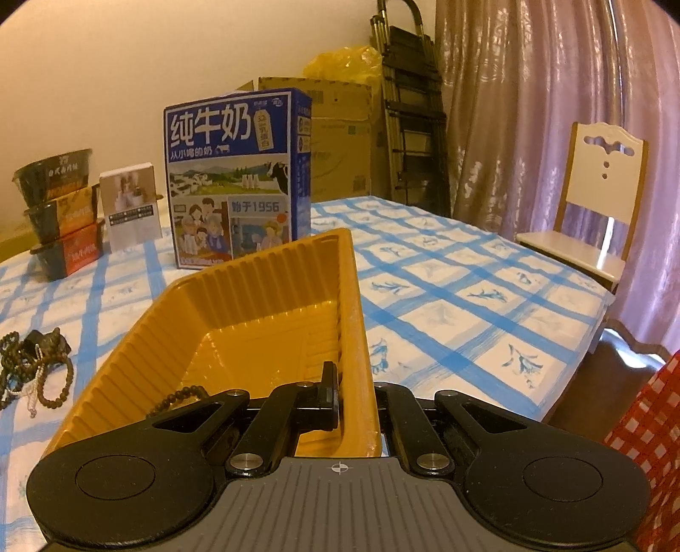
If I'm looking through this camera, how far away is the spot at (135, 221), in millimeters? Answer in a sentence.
Measured from the camera, the spot at (135, 221) is 600 millimeters away.

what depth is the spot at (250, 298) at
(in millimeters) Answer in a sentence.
The spot at (250, 298) lies at roughly 338 millimeters from the camera.

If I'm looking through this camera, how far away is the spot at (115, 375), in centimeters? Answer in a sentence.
The camera is separated from the spot at (115, 375) by 17.8 centimeters.

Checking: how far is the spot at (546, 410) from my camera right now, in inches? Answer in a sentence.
Seen from the camera, the spot at (546, 410) lies at a depth of 9.3 inches.

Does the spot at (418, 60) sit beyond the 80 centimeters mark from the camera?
yes

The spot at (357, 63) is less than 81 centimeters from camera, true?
no

